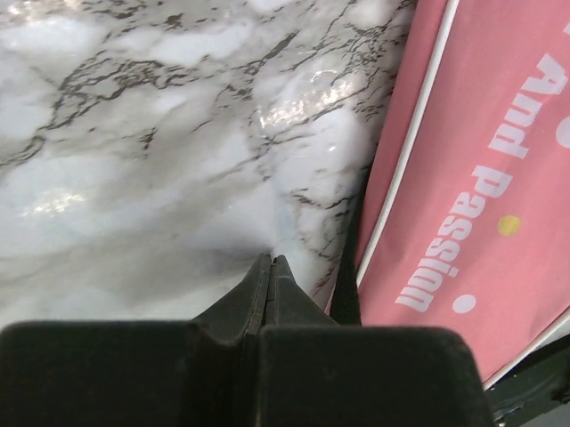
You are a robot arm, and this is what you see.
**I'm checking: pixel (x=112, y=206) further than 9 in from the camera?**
Nope

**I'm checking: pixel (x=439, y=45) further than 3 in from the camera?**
Yep

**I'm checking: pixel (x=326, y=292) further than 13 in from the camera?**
Nope

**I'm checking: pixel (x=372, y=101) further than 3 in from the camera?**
Yep

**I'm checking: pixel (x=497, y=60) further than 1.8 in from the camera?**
Yep

